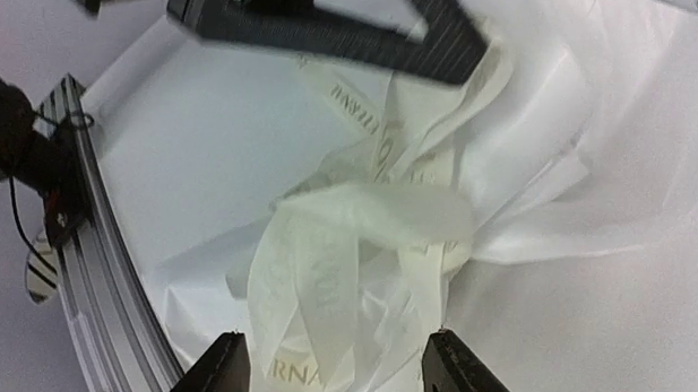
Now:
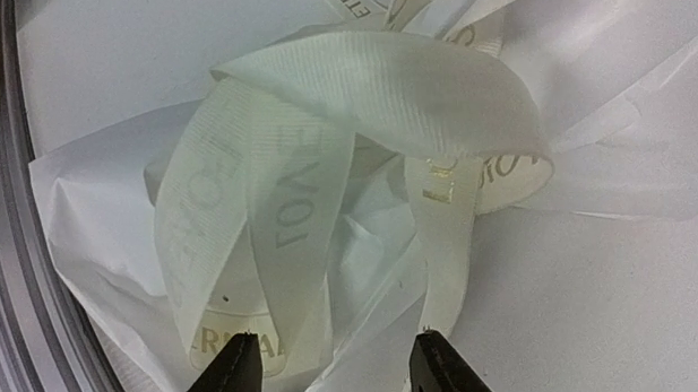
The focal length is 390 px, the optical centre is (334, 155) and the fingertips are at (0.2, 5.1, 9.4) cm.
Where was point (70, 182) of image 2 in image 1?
[177, 288]
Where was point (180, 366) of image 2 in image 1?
[259, 389]
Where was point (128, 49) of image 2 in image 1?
[195, 174]
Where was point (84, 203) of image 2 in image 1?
[189, 300]
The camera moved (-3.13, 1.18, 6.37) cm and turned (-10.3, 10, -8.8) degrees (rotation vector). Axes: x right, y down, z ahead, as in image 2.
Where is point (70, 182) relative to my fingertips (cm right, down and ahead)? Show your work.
In image 1: (177, 288)
Lens distortion: too large to triangulate
Depth ≈ 10.6 cm
Right of the camera ≈ -8.5 cm
Down from the camera ≈ 0.9 cm
Offset = (right, down, depth) - fingertips = (-8.5, 0.9, 10.6) - (0.2, 5.1, 9.4) = (-8.7, -4.2, 1.2) cm
Is that point where the fingertips would close? no
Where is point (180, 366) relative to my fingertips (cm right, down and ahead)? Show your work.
In image 1: (259, 389)
Lens distortion: too large to triangulate
Depth ≈ 10.4 cm
Right of the camera ≈ -4.9 cm
Down from the camera ≈ 6.7 cm
Offset = (right, down, depth) - fingertips = (-4.9, 6.7, 10.4) - (0.2, 5.1, 9.4) = (-5.1, 1.6, 1.0) cm
Is that point where the fingertips would close? no
